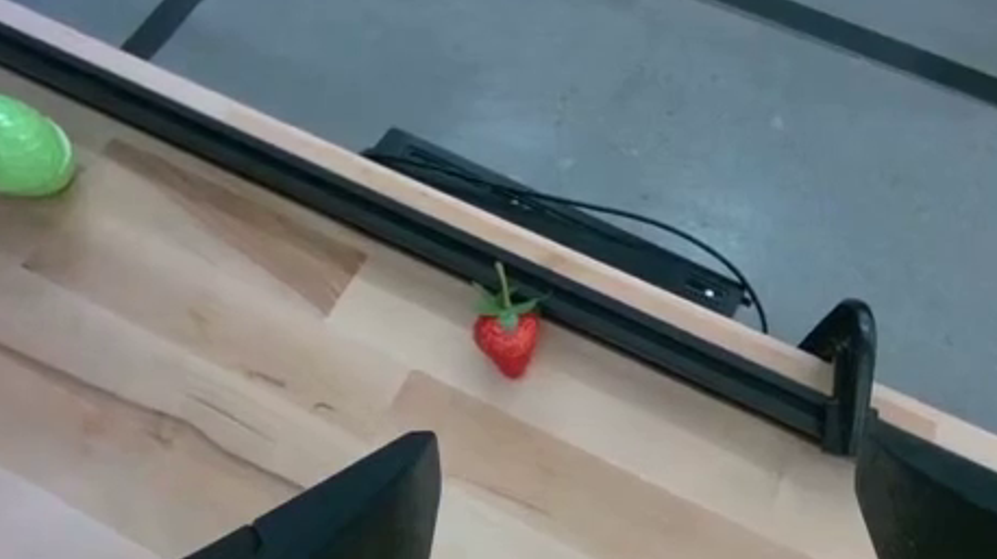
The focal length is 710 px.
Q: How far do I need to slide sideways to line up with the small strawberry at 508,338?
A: left: 5.7 cm
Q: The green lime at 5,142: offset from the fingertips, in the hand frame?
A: left: 31.0 cm, up: 2.7 cm, forward: 26.5 cm
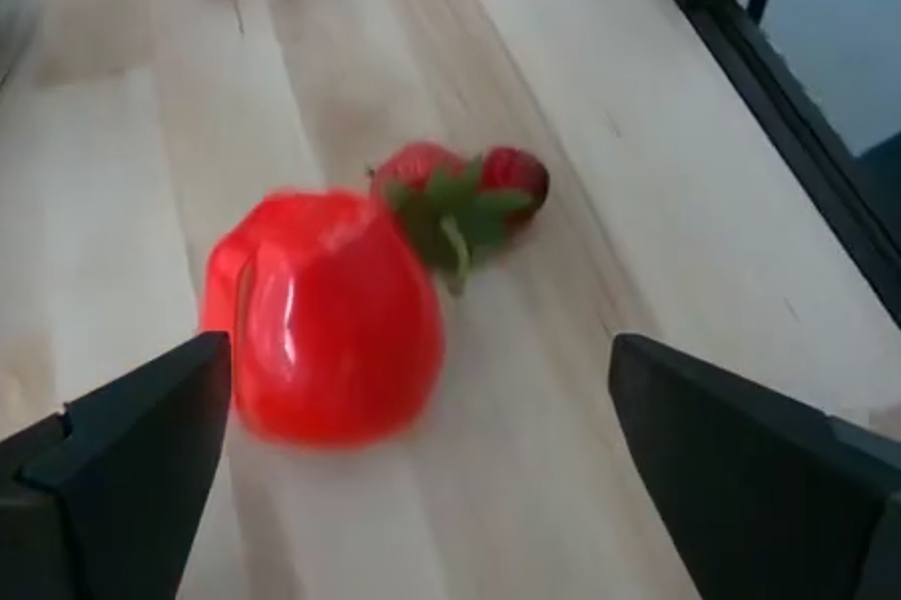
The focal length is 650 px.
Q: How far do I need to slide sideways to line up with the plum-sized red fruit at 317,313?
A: left: 2.0 cm
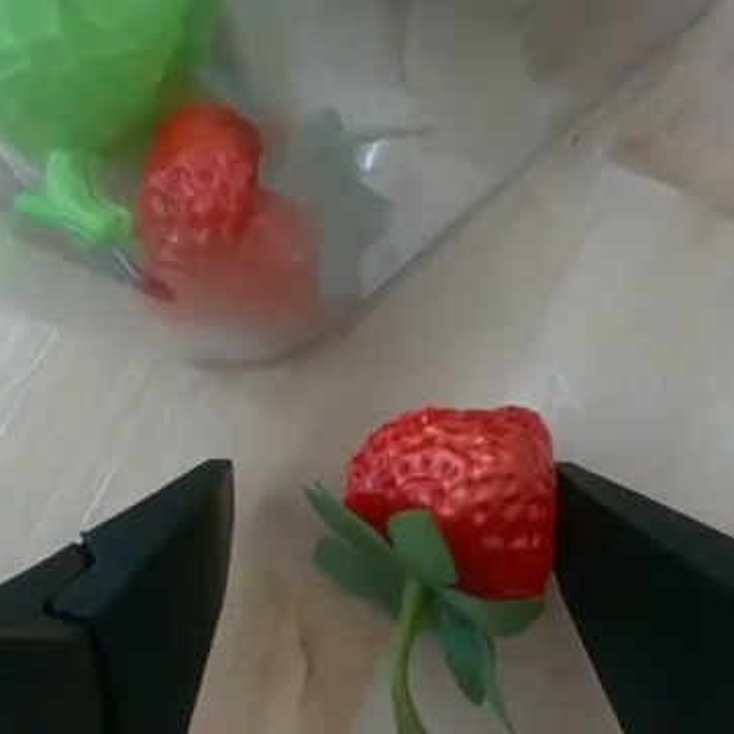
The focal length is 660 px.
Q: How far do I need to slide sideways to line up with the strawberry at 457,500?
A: right: 0.6 cm
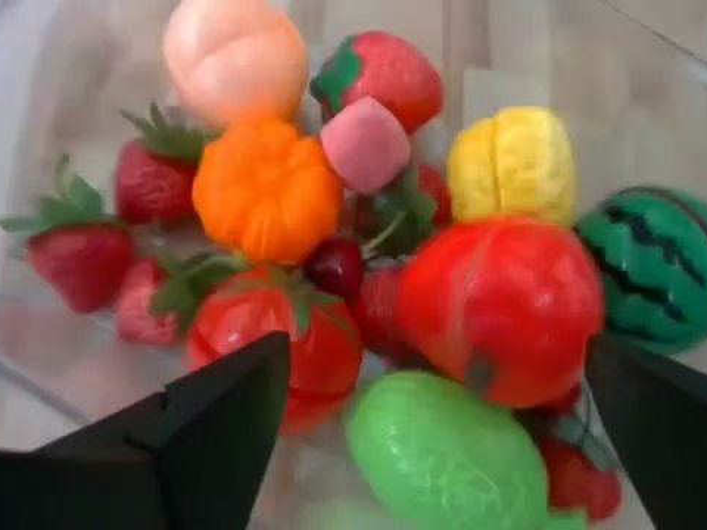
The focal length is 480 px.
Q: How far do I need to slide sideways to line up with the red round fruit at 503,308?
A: right: 1.8 cm
